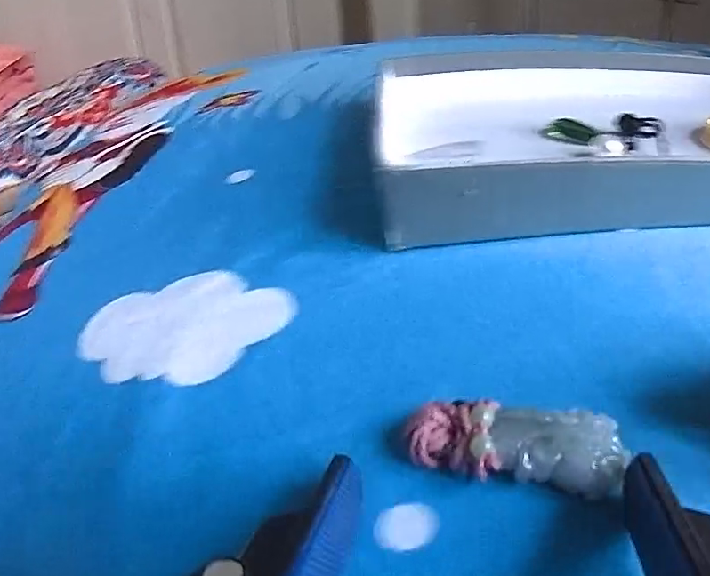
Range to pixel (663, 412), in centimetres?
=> 12.8 centimetres
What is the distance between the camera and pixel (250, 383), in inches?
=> 6.5 inches
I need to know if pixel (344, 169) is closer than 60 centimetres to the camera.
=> yes
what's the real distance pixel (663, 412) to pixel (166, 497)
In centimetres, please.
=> 13.8 centimetres
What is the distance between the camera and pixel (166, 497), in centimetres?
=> 13.7 centimetres
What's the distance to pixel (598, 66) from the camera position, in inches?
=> 12.3 inches
